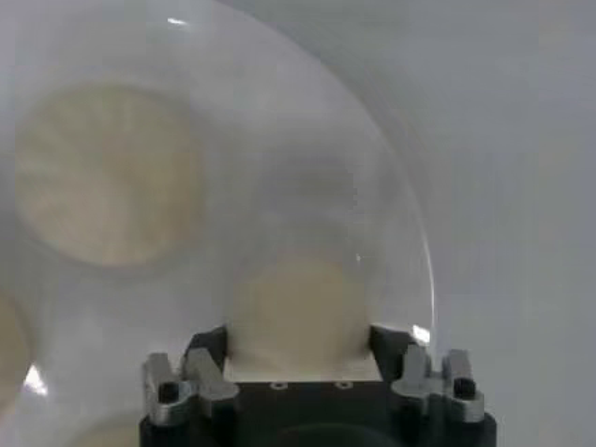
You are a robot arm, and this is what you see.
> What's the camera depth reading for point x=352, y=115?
230 millimeters, roughly.
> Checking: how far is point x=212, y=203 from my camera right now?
Somewhere near 222 millimeters.
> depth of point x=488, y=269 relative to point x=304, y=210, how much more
It's 49 millimeters farther away.
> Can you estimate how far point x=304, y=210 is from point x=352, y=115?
They're about 54 millimeters apart.
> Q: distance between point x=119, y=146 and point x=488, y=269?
Straight line: 226 millimeters.
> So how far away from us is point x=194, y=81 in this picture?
The depth is 212 millimeters.
